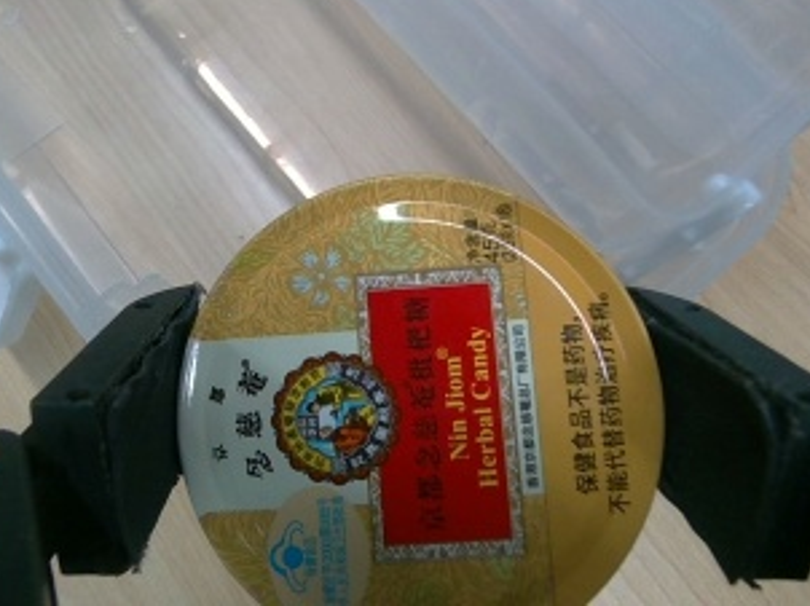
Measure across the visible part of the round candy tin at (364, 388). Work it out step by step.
True size ≈ 5.9 cm
Edges: (186, 386), (658, 392)
Size in the image = √((658 - 186)² + (392 - 386)²) = 472 px
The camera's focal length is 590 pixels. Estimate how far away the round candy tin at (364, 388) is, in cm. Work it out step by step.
Depth = focal length · true size / size in the image = 590 · 5.9 / 472 = 7.4 cm
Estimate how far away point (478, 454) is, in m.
0.07
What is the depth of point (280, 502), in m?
0.07
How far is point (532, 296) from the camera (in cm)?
7.3
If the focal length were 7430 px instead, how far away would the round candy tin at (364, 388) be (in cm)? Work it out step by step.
Depth = focal length · true size / size in the image = 7430 · 5.9 / 472 = 92.9 cm
